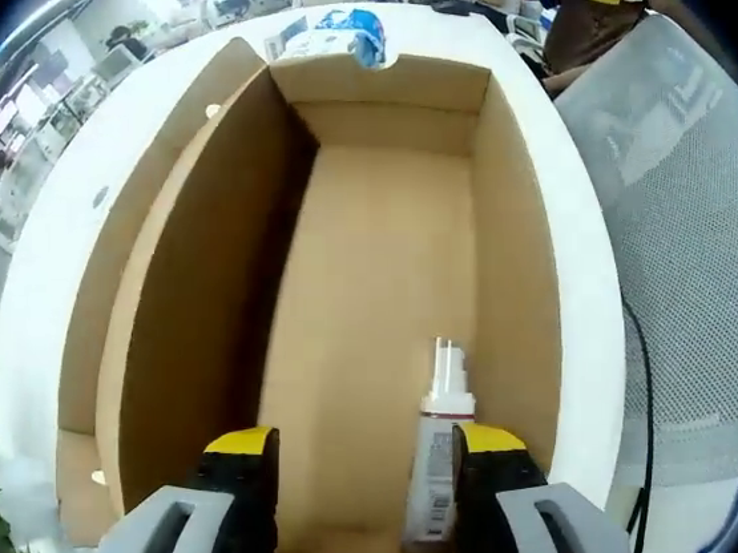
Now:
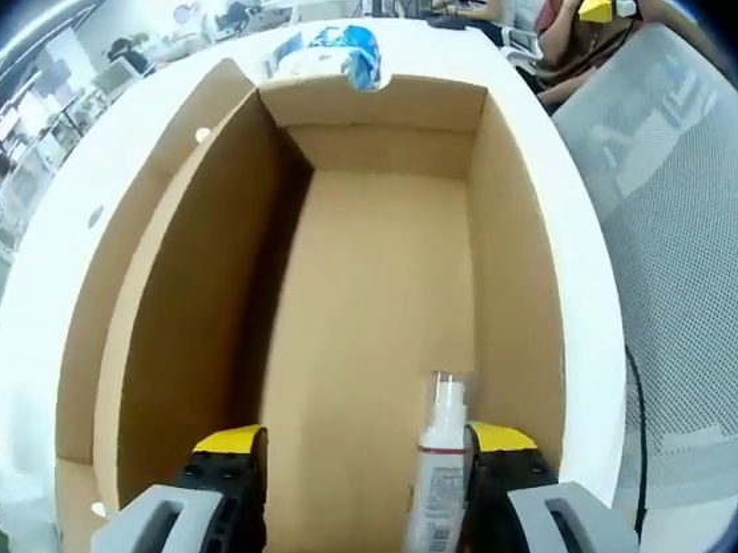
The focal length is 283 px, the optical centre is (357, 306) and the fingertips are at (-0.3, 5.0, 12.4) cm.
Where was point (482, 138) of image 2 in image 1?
[484, 119]
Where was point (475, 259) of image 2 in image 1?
[477, 235]
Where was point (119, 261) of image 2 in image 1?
[125, 238]
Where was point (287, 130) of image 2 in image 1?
[295, 107]
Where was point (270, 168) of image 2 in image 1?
[277, 143]
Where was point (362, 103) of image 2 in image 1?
[368, 81]
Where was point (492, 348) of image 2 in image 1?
[492, 324]
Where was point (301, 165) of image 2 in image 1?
[307, 140]
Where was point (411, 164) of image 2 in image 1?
[415, 141]
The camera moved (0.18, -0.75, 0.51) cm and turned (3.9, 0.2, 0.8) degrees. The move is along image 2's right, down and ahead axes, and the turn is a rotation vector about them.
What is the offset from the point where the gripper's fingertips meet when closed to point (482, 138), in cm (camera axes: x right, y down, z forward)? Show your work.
In image 1: (484, 119)
Lens distortion: too large to triangulate
Depth by eye ≈ 14.7 cm
Right of the camera ≈ 8.1 cm
Down from the camera ≈ -10.9 cm
Offset = (right, down, depth) - fingertips = (8.1, -10.9, 14.7) - (-0.3, 5.0, 12.4) = (8.4, -15.9, 2.3) cm
Between the fingers? no
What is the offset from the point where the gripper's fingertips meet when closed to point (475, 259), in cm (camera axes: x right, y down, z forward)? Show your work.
In image 1: (477, 235)
Lens distortion: small
With the camera's turn undone = (477, 235) rotated by (-3.9, -0.2, -0.8) degrees = (473, 254)
Parallax in y = 254 - 259 = -5 px, too small to triangulate
Depth by eye ≈ 17.4 cm
Right of the camera ≈ 7.8 cm
Down from the camera ≈ -3.1 cm
Offset = (right, down, depth) - fingertips = (7.8, -3.1, 17.4) - (-0.3, 5.0, 12.4) = (8.1, -8.1, 5.0) cm
Between the fingers? no
